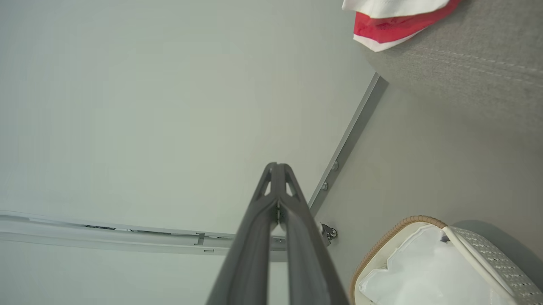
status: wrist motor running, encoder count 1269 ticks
For the point at [257, 73] and the spot near [390, 29], which is farther from the camera? point at [257, 73]
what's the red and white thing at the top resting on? It's on a grey fabric surface that looks like upholstered furniture.
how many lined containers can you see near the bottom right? Just one.
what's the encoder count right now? 1269 ticks
The point at [419, 41] is how far from the seat near [466, 59]? (Unit: cm) 5.4
the basket near [488, 259] further than 65 cm from cam
Write 1 for yes and 0 for no. 0
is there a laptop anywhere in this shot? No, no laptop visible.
